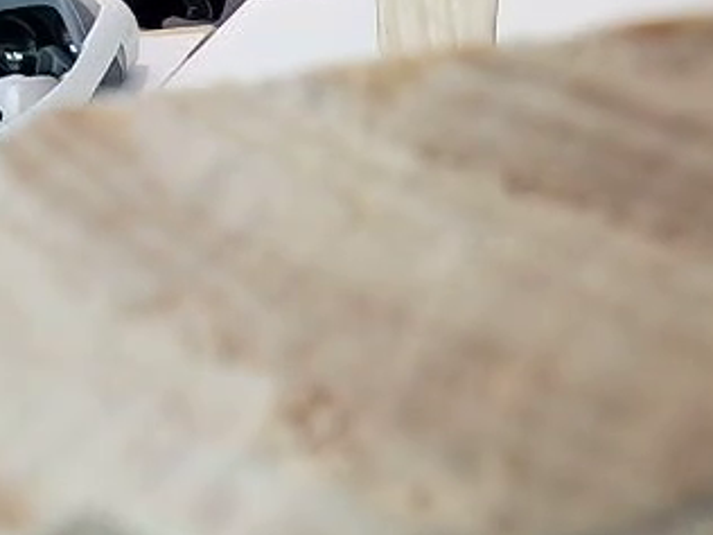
please estimate depth for the surface at [544, 294]
Roughly is fine. -> 6 centimeters
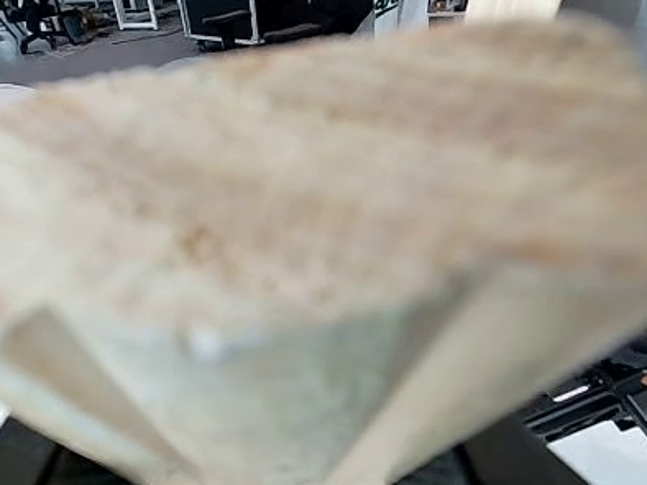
please estimate depth for the surface at [490, 347]
Roughly is fine. -> 5 centimeters
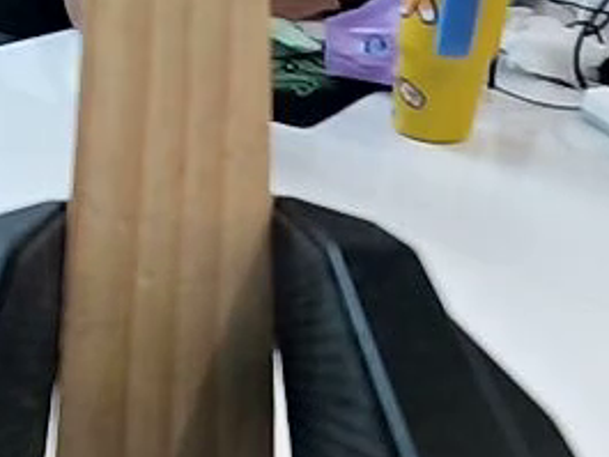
please estimate depth for the surface at [260, 148]
Roughly is fine. -> 10 centimeters
